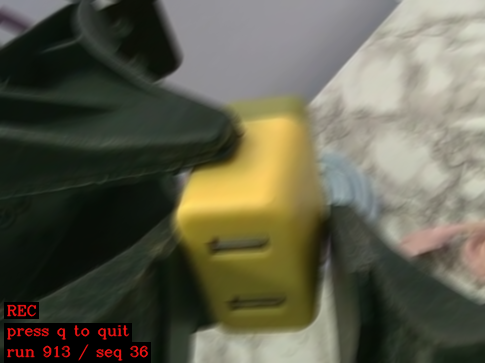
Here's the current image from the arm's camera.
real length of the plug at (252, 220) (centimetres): 5.5
